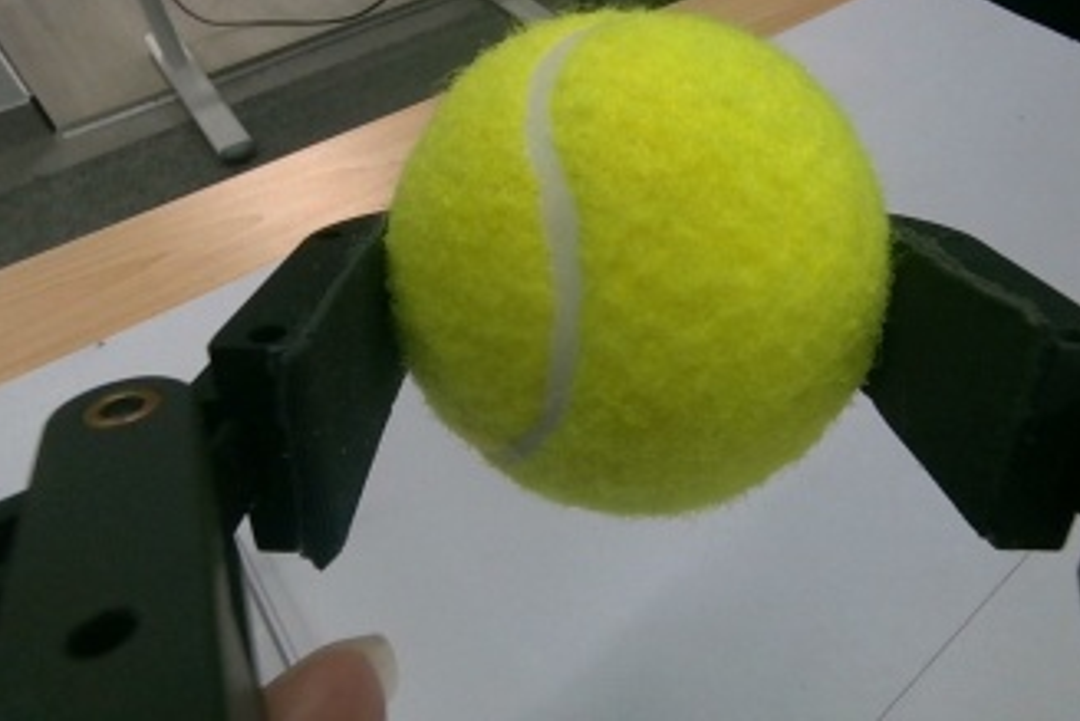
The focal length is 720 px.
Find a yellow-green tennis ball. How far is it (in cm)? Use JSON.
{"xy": [637, 225], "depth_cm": 8.0}
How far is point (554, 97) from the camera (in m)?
0.08
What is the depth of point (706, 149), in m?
0.08
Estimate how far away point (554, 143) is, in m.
0.08
